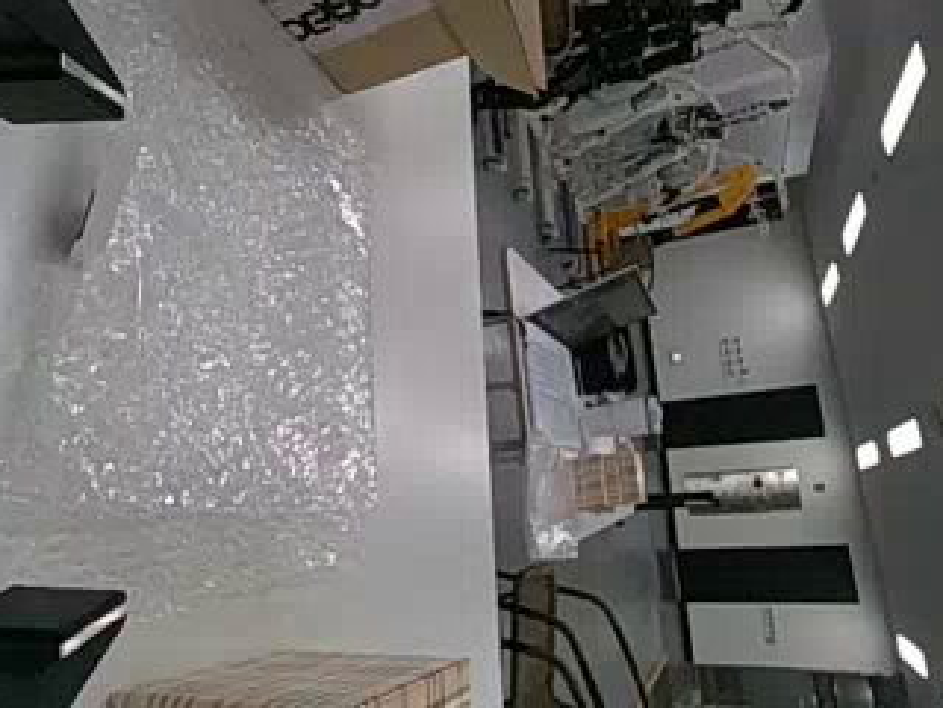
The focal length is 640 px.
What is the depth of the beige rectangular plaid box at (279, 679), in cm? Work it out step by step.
Physical size ≈ 12.7 cm
Opposite edges: (166, 679), (470, 679)
Size in the image = 470 - 166 = 304 px
Distance from the camera = focal length * physical size / size in the image = 640 * 12.7 / 304 = 26.7 cm
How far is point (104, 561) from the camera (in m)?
0.243
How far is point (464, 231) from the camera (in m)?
0.706
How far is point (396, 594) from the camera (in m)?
0.451
